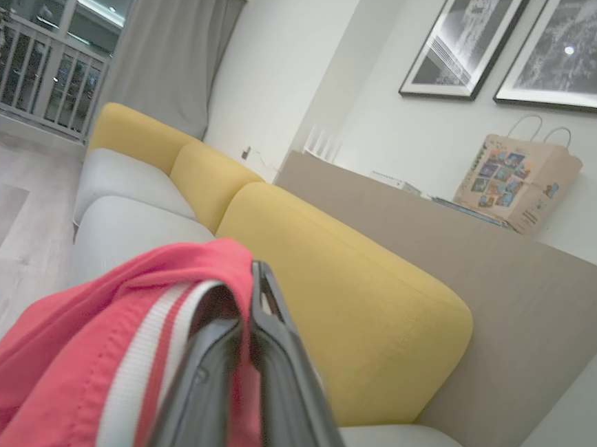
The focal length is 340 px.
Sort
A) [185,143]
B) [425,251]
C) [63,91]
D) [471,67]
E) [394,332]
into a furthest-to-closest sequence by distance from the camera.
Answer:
[63,91] → [185,143] → [471,67] → [425,251] → [394,332]

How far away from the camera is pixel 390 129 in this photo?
6.567 ft

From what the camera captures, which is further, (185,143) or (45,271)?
(185,143)

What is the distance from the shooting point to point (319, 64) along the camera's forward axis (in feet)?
7.140

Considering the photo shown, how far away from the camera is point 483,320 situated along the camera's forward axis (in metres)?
1.026

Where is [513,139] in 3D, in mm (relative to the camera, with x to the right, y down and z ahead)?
(802, -319, 1428)

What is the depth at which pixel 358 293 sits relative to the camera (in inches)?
38.78

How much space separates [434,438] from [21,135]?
3.851 metres

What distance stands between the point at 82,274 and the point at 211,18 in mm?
3279

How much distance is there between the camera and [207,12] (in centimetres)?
330.4

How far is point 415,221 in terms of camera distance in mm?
1298

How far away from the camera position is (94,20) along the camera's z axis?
124.03 inches

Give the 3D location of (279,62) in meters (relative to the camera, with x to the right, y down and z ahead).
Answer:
(-0.145, -1.221, 2.598)

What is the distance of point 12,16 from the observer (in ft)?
8.004

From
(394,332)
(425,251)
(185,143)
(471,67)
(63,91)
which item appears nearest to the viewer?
(394,332)

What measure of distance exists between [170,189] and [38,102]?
228.9cm

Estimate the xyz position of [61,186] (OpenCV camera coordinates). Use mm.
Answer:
(-1702, -268, 2254)

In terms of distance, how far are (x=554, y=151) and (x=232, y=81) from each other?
8.857 feet

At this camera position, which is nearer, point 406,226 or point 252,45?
point 406,226

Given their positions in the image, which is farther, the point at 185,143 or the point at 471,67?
the point at 185,143

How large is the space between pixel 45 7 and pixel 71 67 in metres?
0.573

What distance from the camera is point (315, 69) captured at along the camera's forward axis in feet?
7.155

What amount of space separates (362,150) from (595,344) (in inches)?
56.78
